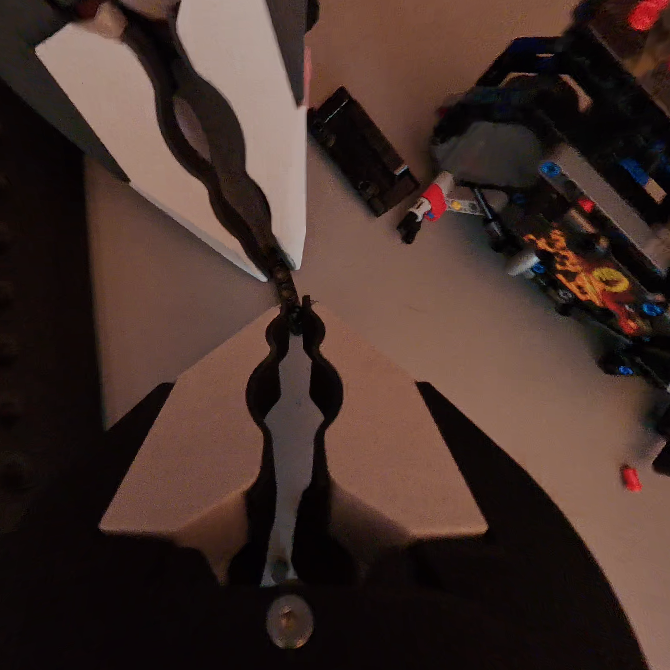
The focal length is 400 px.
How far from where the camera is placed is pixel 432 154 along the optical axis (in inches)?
7.75

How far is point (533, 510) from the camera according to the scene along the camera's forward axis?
7.0cm

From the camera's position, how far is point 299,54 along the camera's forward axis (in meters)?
0.115

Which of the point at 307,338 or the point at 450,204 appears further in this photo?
the point at 450,204

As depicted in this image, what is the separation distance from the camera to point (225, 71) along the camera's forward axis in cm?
11.4

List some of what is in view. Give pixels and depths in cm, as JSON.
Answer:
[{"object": "model", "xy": [623, 197], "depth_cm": 13.8}]

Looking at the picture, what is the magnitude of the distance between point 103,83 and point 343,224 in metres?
0.105

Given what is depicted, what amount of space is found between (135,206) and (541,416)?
0.206m

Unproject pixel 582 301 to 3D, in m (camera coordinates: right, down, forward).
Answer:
(0.098, -0.013, 0.173)

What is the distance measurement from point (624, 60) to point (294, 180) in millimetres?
92

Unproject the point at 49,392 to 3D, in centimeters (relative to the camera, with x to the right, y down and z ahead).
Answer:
(-10.7, 2.2, 13.8)

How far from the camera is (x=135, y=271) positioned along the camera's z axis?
166 millimetres

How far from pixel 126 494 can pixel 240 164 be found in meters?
0.155

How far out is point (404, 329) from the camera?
0.610ft

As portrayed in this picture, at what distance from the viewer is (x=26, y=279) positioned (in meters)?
0.140

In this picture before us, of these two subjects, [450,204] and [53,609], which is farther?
[450,204]

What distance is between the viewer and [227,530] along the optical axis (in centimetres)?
6.6
